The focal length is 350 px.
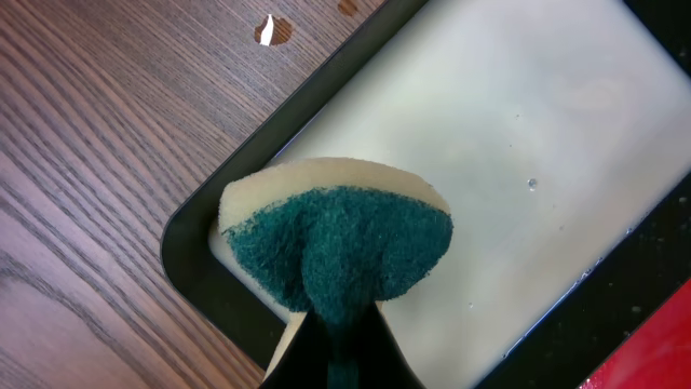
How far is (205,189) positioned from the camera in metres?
0.15

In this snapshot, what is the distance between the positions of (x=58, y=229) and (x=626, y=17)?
329 millimetres

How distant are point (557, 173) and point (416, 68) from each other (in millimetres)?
98

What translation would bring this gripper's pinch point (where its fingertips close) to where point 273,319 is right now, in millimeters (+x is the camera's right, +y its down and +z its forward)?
(-38, 32, 92)

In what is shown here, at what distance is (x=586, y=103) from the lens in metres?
0.19

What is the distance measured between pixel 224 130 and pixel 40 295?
5.31 inches

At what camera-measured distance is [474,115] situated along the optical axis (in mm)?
190

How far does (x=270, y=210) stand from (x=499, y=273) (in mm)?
162

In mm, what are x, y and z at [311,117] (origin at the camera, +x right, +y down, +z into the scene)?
(-18, -41, 184)

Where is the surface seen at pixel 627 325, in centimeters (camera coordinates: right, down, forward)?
(13.3, 6.1, 16.3)

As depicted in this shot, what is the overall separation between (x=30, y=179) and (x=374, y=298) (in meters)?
0.20

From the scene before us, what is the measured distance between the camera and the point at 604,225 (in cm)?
19.6

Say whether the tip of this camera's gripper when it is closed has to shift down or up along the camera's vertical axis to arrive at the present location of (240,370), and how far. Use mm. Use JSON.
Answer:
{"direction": "down", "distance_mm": 63}

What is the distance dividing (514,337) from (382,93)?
0.16 meters

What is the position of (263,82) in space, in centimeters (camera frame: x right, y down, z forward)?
(-4.4, -6.0, 18.6)

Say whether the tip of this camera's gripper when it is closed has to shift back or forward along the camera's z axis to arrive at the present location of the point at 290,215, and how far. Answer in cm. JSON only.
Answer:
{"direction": "back", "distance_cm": 1.7}

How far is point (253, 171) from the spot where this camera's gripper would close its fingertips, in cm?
10.6

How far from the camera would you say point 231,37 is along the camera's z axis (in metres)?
0.18

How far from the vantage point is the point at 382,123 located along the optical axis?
7.40 inches

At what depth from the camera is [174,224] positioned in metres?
0.15

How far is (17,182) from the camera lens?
0.18 metres

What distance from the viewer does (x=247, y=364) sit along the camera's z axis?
19.4cm
